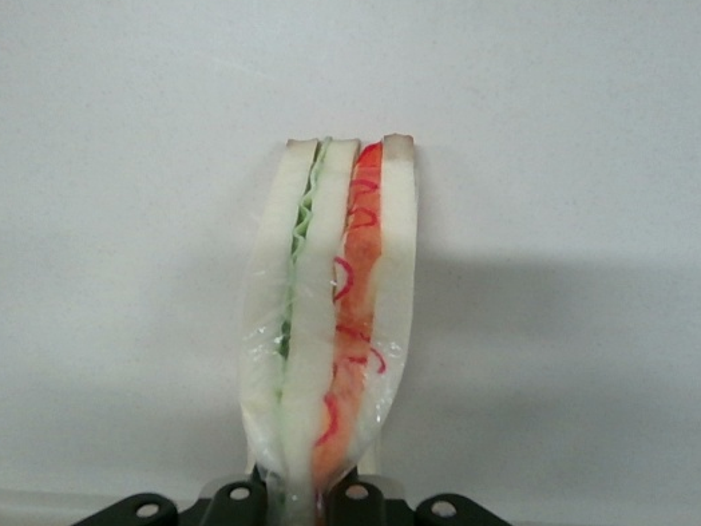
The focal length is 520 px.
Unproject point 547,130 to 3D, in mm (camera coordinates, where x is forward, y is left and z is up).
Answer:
(196, -74, 49)

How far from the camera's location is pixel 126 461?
0.23 m

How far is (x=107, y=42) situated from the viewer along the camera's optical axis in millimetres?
195

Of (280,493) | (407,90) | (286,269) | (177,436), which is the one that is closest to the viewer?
(280,493)

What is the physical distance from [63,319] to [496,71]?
0.654 ft

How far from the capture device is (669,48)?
189 mm

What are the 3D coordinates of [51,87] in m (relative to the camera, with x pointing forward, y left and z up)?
(0.199, 0.113, 0.066)

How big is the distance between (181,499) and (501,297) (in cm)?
16.8

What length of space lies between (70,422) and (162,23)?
170 millimetres

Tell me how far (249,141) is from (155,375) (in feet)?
0.35

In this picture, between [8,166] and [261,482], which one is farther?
[8,166]

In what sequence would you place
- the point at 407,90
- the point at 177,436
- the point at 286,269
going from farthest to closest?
the point at 177,436 → the point at 407,90 → the point at 286,269

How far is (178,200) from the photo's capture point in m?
0.21

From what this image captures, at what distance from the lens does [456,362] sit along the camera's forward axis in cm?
21.4

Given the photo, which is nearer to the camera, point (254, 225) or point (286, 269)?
point (286, 269)

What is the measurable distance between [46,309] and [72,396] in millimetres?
40

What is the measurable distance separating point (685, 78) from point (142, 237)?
0.21 metres

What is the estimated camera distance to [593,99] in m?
0.19

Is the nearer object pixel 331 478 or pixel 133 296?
pixel 331 478

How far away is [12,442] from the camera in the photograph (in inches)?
8.98

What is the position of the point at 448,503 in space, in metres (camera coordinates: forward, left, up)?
(0.107, -0.021, -0.051)

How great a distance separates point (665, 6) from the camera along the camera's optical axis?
186 millimetres

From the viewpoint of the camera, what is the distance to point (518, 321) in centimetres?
21.0
